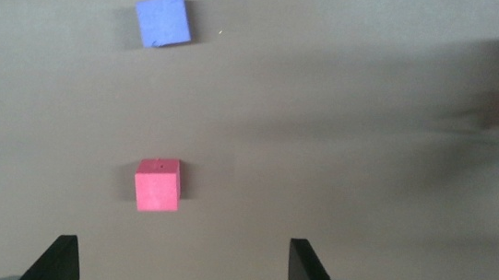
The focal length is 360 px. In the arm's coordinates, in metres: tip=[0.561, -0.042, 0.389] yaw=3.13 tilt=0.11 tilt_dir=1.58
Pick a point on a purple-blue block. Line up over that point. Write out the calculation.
Purple-blue block: at (161, 16)
Going straight down, the gripper lands at: (199, 112)
Error right in the image ~ -0.044 m
Error up in the image ~ 0.139 m
Image right, in the arm's axes = (cos(yaw), sin(yaw)) = (cos(3.13), sin(3.13)) = (-1.000, 0.012)
Image up, in the arm's axes = (-sin(yaw), cos(yaw)) = (-0.012, -1.000)
Move = error right * image right + error up * image up = -0.044 * (-1.000, 0.012) + 0.139 * (-0.012, -1.000) = (0.042, -0.140) m
New position = tip + move = (0.561, -0.042) + (0.042, -0.140) = (0.603, -0.182) m
Distance to move = sqrt(0.042**2 + (-0.140)**2) = 0.146 m
Already lined up (within 0.02 m)? 0.146 >= 0.02, so no
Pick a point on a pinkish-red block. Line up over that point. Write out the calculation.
Pinkish-red block: at (158, 175)
Going straight down, the gripper lands at: (199, 112)
Error right in the image ~ -0.060 m
Error up in the image ~ -0.082 m
Image right, in the arm's axes = (cos(yaw), sin(yaw)) = (cos(3.13), sin(3.13)) = (-1.000, 0.012)
Image up, in the arm's axes = (-sin(yaw), cos(yaw)) = (-0.012, -1.000)
Move = error right * image right + error up * image up = -0.060 * (-1.000, 0.012) + (-0.082) * (-0.012, -1.000) = (0.061, 0.081) m
New position = tip + move = (0.561, -0.042) + (0.061, 0.081) = (0.622, 0.039) m
Distance to move = sqrt(0.061**2 + 0.081**2) = 0.101 m
Already lined up (within 0.02 m)? 0.101 >= 0.02, so no
